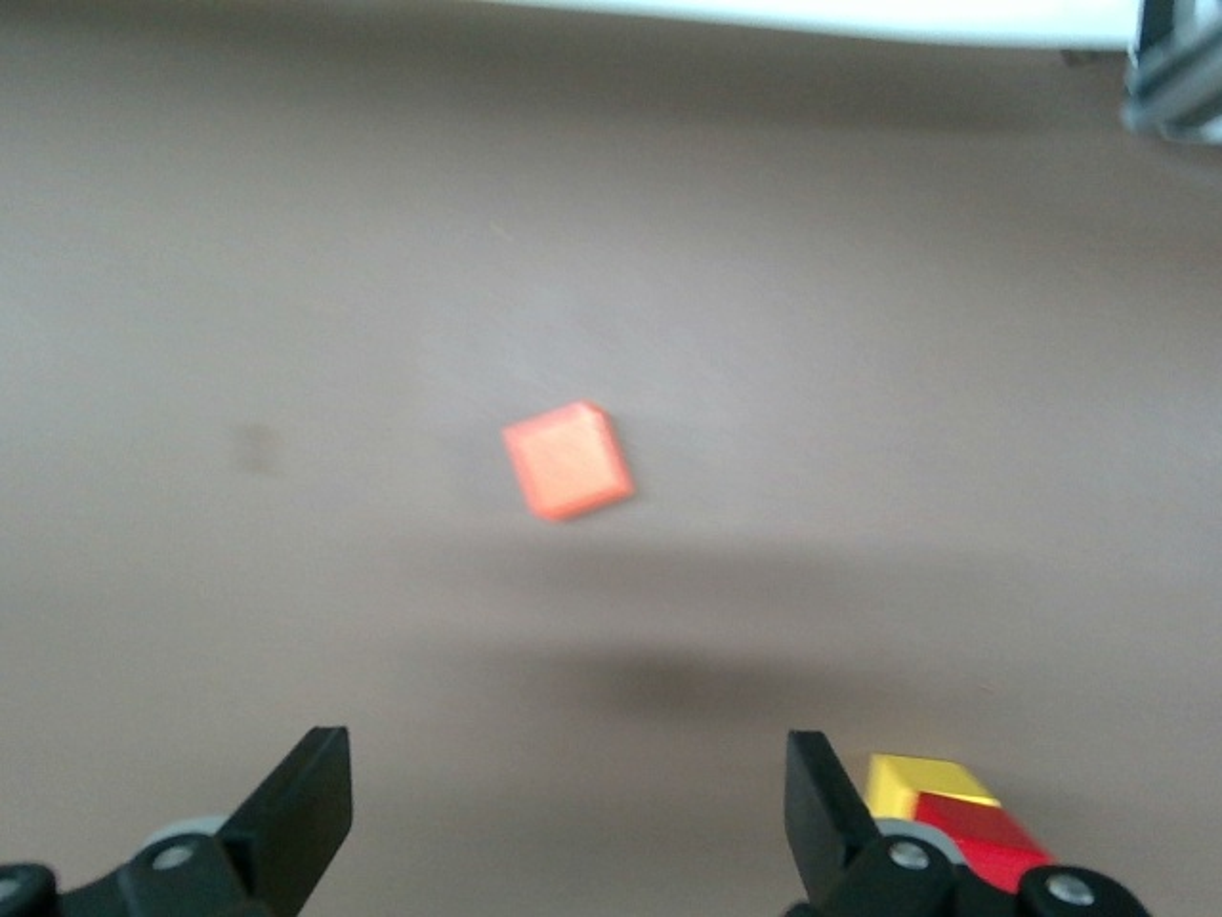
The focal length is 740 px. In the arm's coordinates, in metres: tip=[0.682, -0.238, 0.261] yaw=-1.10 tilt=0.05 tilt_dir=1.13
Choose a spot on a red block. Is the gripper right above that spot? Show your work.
Red block: pixel (999, 851)
Going straight down, the gripper lands at: (614, 549)
Error right in the image ≈ 0.176 m
Error up in the image ≈ -0.124 m
Image right, in the arm's axes = (cos(yaw), sin(yaw)) = (cos(-1.10), sin(-1.10)) = (0.454, -0.891)
Image up, in the arm's axes = (-sin(yaw), cos(yaw)) = (0.891, 0.454)
Move = error right × image right + error up × image up = 0.176 × (0.454, -0.891) + (-0.124) × (0.891, 0.454) = (-0.031, -0.213) m
Target = tip + move = (0.682, -0.238) + (-0.031, -0.213) = (0.651, -0.451) m
Length of the move = √((-0.031)² + (-0.213)²) = 0.215 m
Lined up (within 0.02 m)? 0.215 ≥ 0.02, so no
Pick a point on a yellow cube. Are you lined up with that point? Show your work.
Yellow cube: pixel (898, 778)
Going straight down, the gripper lands at: (614, 549)
Error right in the image ≈ 0.155 m
Error up in the image ≈ -0.125 m
Image right, in the arm's axes = (cos(yaw), sin(yaw)) = (cos(-1.10), sin(-1.10)) = (0.454, -0.891)
Image up, in the arm's axes = (-sin(yaw), cos(yaw)) = (0.891, 0.454)
Move = error right × image right + error up × image up = 0.155 × (0.454, -0.891) + (-0.125) × (0.891, 0.454) = (-0.041, -0.195) m
Target = tip + move = (0.682, -0.238) + (-0.041, -0.195) = (0.641, -0.433) m
Length of the move = √((-0.041)² + (-0.195)²) = 0.199 m
Lined up (within 0.02 m)? 0.199 ≥ 0.02, so no
